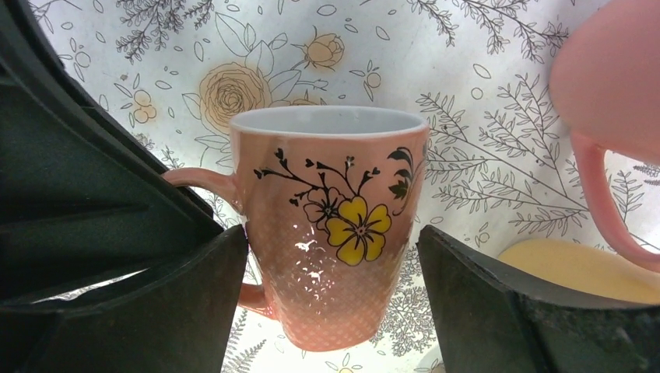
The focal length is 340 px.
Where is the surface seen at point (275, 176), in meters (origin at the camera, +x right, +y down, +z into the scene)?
(-0.018, -0.004, 0.107)

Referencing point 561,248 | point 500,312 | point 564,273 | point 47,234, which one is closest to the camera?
point 500,312

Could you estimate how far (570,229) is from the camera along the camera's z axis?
0.636 feet

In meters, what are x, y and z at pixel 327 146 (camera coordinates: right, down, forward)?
(-0.002, -0.013, 0.100)

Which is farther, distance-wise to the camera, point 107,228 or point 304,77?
point 304,77

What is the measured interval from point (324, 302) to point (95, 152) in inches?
3.54

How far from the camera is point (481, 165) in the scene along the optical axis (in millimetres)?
187

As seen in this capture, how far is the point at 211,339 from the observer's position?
0.342ft

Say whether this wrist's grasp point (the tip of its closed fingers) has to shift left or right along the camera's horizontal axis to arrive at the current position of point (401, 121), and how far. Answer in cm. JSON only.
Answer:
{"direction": "right", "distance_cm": 3.5}

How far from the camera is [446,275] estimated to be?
11.0cm

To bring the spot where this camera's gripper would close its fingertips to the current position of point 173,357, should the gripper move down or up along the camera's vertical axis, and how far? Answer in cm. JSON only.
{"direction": "down", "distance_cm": 2.2}

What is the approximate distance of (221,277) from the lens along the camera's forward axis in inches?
4.46

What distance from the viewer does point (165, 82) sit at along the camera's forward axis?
18.3 cm

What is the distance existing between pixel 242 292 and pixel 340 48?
13.0 centimetres

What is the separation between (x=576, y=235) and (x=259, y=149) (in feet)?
0.63

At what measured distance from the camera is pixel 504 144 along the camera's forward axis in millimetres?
184

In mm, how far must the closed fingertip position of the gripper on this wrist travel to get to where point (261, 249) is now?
35

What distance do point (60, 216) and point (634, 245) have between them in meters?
0.20

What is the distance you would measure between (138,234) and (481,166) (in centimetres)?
16.9

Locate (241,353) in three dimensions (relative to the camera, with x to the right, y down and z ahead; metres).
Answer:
(-0.061, 0.109, 0.223)

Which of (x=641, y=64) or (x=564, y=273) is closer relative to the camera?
(x=641, y=64)

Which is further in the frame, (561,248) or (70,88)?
(561,248)

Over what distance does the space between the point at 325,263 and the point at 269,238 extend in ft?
0.07

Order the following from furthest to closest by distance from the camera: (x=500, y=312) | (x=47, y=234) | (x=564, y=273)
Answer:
(x=564, y=273) → (x=47, y=234) → (x=500, y=312)

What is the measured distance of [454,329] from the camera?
0.10 metres

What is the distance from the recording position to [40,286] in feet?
0.33

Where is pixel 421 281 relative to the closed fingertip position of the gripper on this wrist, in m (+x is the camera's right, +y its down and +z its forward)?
(0.055, 0.038, 0.056)
